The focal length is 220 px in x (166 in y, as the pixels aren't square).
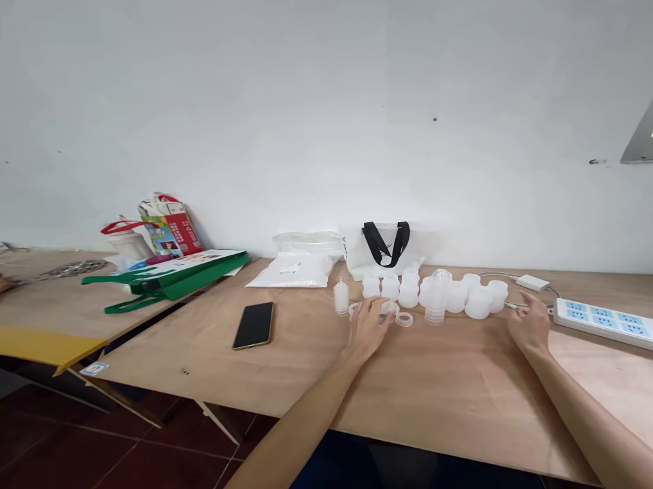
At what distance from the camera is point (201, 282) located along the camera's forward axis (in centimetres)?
82.2

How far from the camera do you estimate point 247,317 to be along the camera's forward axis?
0.601 meters

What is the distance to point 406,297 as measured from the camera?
1.810ft

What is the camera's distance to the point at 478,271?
0.669m

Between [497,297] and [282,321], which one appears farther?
[282,321]

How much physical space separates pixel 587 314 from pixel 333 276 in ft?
2.207

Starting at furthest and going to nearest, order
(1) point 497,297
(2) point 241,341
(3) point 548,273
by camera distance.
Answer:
(3) point 548,273, (2) point 241,341, (1) point 497,297

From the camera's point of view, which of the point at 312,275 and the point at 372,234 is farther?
the point at 312,275

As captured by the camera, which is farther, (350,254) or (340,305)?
(350,254)

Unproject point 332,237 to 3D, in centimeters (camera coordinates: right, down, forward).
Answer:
(2.8, -3.2, 82.3)

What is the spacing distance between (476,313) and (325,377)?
381mm

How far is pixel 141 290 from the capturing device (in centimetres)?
81.5

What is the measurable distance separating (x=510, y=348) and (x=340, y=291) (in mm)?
386

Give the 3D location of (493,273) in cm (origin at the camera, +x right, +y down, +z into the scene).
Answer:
(55.0, 12.6, 64.3)

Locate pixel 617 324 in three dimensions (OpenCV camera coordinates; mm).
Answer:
(614, 225, 375)

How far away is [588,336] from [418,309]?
0.343 m

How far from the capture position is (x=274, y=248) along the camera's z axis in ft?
3.116

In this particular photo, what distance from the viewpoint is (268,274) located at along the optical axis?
791 millimetres

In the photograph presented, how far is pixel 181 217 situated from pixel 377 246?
82.6 cm

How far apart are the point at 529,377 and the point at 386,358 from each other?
25.0 centimetres

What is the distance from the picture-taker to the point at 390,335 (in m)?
0.465

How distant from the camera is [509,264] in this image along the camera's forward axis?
0.659 metres

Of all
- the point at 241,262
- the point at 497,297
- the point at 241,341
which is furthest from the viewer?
the point at 241,262
